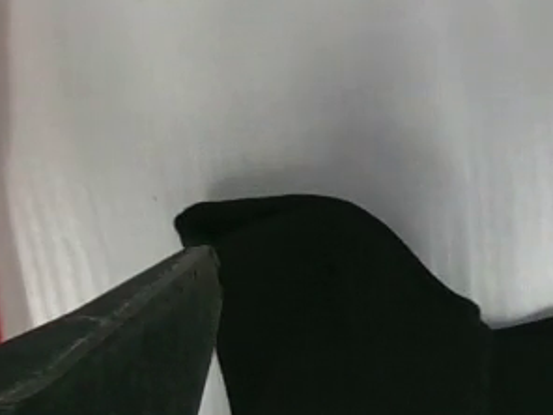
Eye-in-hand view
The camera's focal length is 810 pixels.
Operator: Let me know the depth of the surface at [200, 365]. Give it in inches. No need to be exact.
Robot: 6 inches.
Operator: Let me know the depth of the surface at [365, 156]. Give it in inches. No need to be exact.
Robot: 8 inches.
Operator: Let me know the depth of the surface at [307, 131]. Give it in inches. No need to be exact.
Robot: 8 inches.
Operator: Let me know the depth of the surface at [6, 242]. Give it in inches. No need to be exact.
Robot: 9 inches.
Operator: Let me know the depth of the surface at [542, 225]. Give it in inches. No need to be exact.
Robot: 8 inches.
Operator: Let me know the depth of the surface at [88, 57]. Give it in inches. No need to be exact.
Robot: 9 inches.
